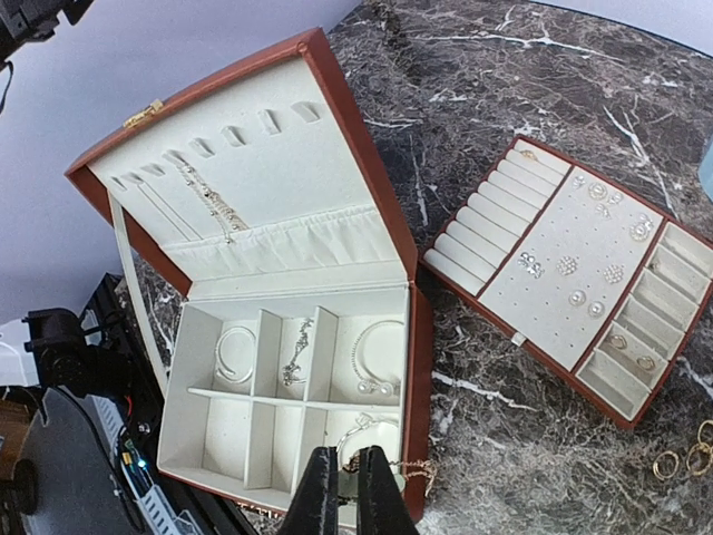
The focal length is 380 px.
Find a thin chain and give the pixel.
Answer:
(419, 464)

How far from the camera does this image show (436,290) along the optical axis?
0.313m

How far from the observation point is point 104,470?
1.285 ft

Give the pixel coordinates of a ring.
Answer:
(644, 362)

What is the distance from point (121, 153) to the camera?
0.767ft

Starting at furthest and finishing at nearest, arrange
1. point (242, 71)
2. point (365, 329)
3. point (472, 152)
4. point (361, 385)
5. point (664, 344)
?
point (472, 152)
point (365, 329)
point (361, 385)
point (664, 344)
point (242, 71)

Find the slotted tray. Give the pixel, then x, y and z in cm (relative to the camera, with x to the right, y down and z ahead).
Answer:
(546, 304), at (14.3, 2.6, 24.6)

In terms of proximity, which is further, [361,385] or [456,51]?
[456,51]

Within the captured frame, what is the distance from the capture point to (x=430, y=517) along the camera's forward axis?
240mm

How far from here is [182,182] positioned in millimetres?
250

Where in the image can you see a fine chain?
[206, 200]

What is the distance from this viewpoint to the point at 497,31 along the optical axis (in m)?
0.404

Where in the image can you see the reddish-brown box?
(347, 145)

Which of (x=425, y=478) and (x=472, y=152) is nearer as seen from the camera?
(x=425, y=478)

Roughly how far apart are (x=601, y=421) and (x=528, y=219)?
0.541 feet

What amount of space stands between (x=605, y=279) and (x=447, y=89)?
279 millimetres

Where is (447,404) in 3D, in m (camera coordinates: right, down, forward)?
(0.077, 0.103, 0.272)

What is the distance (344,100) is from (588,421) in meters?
0.263

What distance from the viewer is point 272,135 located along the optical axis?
0.674 ft

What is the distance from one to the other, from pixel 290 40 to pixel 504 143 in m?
0.255

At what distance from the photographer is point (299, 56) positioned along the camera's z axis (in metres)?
0.158

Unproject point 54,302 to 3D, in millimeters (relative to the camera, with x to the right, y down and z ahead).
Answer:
(-491, 58, 511)
